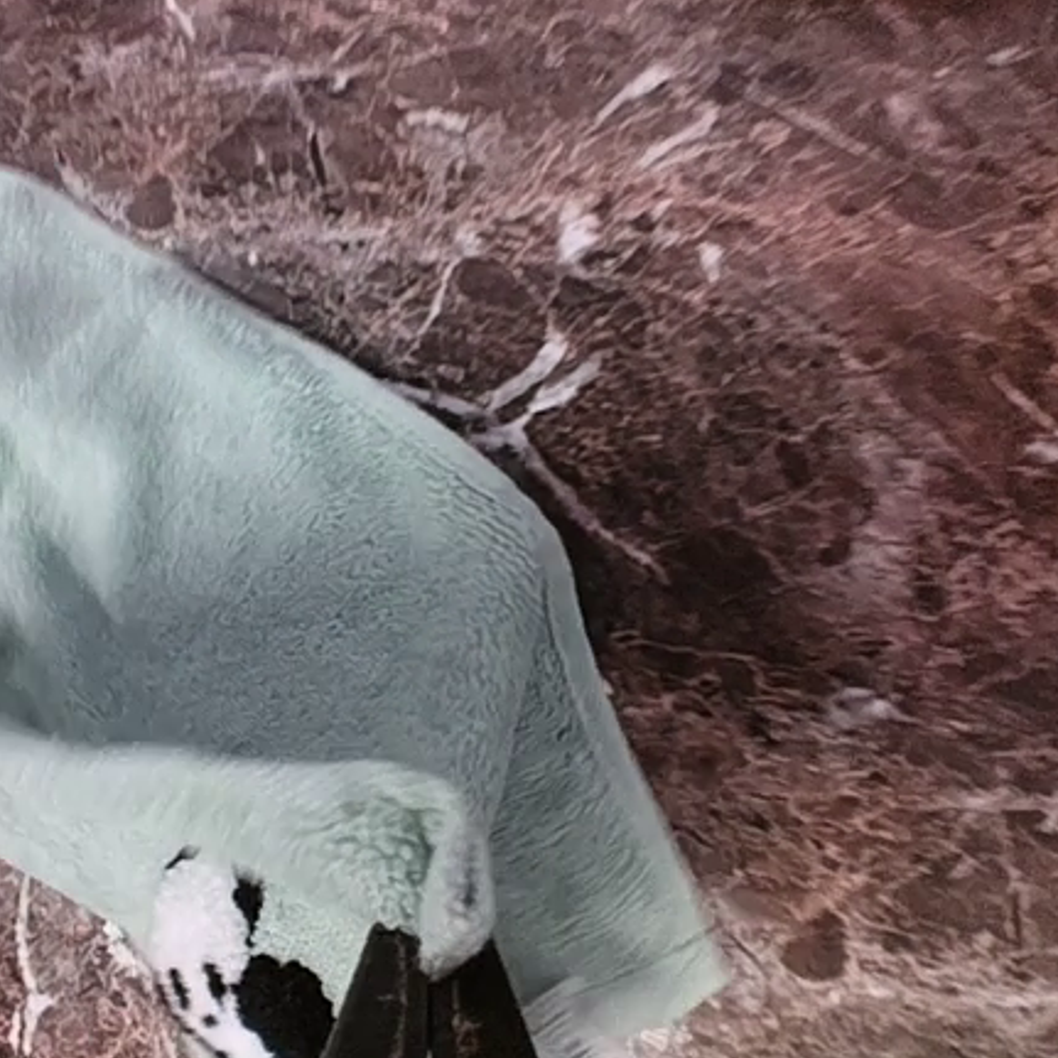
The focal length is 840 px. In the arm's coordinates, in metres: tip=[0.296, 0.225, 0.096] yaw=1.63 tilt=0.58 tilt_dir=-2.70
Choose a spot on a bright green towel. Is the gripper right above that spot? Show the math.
Bright green towel: pixel (30, 514)
Going straight down, the gripper lands at: (519, 804)
Gap right in the image: about -0.125 m
Gap up in the image: about 0.066 m
Image right, in the arm's axes = (cos(yaw), sin(yaw)) = (cos(1.63), sin(1.63)) = (-0.059, 0.998)
Image up, in the arm's axes = (-sin(yaw), cos(yaw)) = (-0.998, -0.059)
Move = gap right * image right + gap up * image up = -0.125 * (-0.059, 0.998) + 0.066 * (-0.998, -0.059) = (-0.058, -0.129) m
Goal = tip + move = (0.296, 0.225) + (-0.058, -0.129) = (0.238, 0.096) m
Length of the move = sqrt((-0.058)^2 + (-0.129)^2) = 0.141 m
Lined up (within 0.02 m)? 0.141 >= 0.02, so no
